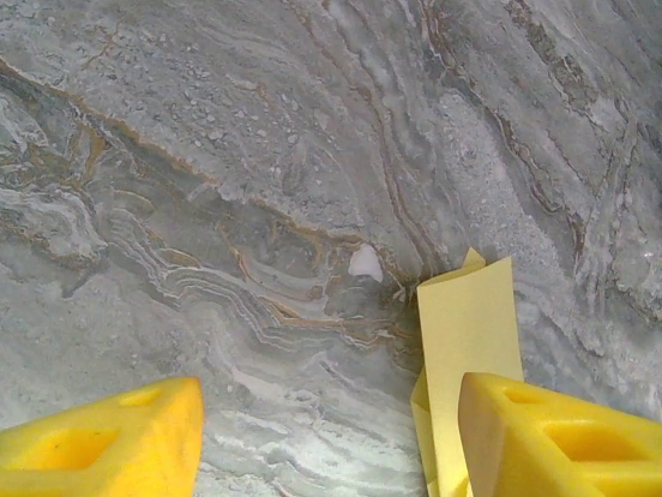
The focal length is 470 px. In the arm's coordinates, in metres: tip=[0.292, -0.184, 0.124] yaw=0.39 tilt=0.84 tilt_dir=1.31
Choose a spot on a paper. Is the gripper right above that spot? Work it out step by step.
Paper: pixel (467, 310)
Spot straight below the gripper: (171, 358)
Error right in the image ~ 0.155 m
Error up in the image ~ 0.019 m
Image right, in the arm's axes = (cos(yaw), sin(yaw)) = (cos(0.39), sin(0.39)) = (0.925, 0.380)
Image up, in the arm's axes = (-sin(yaw), cos(yaw)) = (-0.380, 0.925)
Move = error right * image right + error up * image up = 0.155 * (0.925, 0.380) + 0.019 * (-0.380, 0.925) = (0.136, 0.076) m
Goal = tip + move = (0.292, -0.184) + (0.136, 0.076) = (0.428, -0.108) m
Length of the move = sqrt(0.136**2 + 0.076**2) = 0.156 m
Lined up (within 0.02 m)? 0.156 >= 0.02, so no
